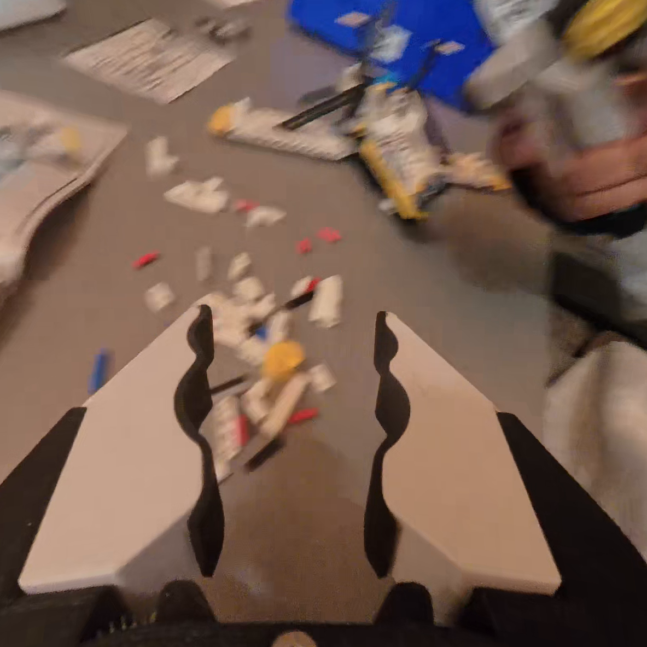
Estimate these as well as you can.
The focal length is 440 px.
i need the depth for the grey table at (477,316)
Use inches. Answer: 13.0 inches
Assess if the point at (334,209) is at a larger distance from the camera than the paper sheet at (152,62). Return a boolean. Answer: false
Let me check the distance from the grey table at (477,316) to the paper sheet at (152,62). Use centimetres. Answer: 38.2 centimetres
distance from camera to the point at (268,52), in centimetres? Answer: 53.9 centimetres
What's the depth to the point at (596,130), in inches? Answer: 8.9 inches
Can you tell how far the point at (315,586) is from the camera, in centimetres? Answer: 17.6 centimetres
